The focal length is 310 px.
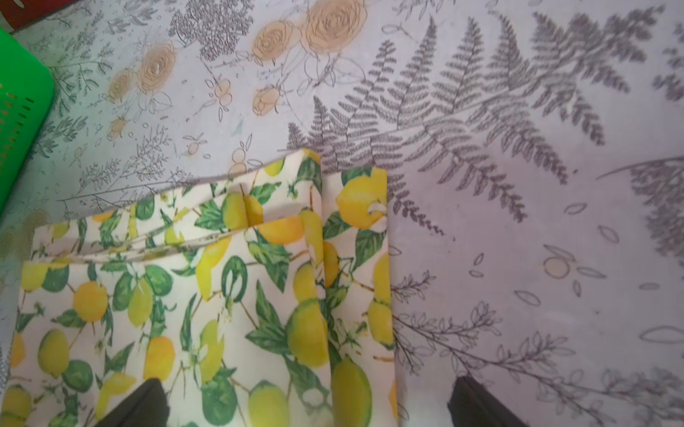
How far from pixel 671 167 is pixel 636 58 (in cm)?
4.2

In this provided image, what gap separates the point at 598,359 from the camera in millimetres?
111

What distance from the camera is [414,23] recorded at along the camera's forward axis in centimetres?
16.6

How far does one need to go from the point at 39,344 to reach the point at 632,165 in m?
0.32

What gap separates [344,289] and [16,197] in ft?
1.09

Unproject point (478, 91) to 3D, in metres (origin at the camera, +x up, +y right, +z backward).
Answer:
(0.051, 0.060, -0.147)

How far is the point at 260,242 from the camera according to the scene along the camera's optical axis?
0.14 metres

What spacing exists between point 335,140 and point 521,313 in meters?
0.11

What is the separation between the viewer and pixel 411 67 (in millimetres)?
160

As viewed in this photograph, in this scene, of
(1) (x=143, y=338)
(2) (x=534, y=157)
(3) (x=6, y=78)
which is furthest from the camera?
(3) (x=6, y=78)

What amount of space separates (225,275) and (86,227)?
0.14m

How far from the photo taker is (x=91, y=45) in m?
0.27

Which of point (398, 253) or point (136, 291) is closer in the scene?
point (398, 253)

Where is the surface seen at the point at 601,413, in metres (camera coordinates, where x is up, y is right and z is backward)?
(-0.061, 0.083, -0.107)

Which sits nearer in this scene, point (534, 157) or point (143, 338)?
point (534, 157)

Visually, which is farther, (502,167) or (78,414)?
(78,414)

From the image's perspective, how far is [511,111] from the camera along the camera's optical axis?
0.460 feet

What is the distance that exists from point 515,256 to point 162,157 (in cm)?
21.3

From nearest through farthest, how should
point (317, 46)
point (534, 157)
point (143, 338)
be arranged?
point (534, 157) → point (143, 338) → point (317, 46)

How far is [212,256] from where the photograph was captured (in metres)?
0.14

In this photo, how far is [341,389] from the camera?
0.421 ft

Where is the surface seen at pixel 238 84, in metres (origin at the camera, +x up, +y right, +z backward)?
(0.078, -0.068, -0.196)

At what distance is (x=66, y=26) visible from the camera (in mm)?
299
